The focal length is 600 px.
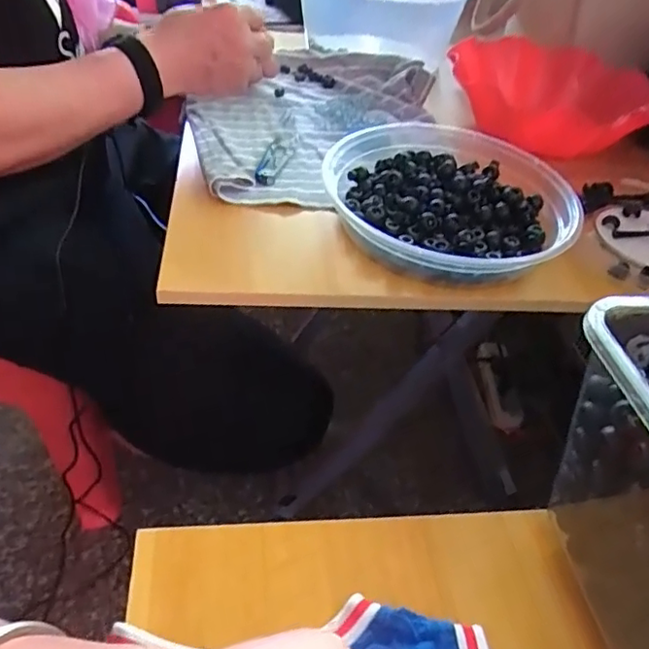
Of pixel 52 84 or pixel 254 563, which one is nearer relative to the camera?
pixel 254 563

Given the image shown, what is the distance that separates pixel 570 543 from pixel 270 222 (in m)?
0.331

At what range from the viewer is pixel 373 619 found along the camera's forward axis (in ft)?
0.965

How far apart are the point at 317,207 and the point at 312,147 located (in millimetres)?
125

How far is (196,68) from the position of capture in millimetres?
610

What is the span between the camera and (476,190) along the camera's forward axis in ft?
1.794

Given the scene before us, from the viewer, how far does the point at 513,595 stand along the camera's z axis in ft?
1.089

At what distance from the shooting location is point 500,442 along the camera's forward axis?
1096 mm

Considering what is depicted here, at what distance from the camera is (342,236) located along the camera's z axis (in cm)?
51.1

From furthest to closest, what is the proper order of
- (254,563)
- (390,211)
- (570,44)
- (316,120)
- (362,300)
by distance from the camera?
(570,44)
(316,120)
(390,211)
(362,300)
(254,563)

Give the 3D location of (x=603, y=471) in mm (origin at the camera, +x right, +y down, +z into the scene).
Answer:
(135, 71, 292)

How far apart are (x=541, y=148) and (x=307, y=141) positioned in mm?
276

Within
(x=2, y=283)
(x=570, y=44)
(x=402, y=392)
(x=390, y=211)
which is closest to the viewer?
(x=390, y=211)

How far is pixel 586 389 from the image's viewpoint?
0.998 ft

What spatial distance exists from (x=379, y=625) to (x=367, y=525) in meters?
0.060

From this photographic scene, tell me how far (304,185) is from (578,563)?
0.380 meters

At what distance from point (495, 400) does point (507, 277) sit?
708 millimetres

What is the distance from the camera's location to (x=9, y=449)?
0.957 m

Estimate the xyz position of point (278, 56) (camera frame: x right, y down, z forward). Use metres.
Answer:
(-0.063, -0.367, 0.827)

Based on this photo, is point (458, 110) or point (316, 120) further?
point (458, 110)

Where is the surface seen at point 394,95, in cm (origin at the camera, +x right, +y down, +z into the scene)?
(9.1, -29.7, 78.3)

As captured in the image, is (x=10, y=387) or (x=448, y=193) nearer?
(x=448, y=193)

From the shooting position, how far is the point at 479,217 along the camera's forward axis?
0.532 m
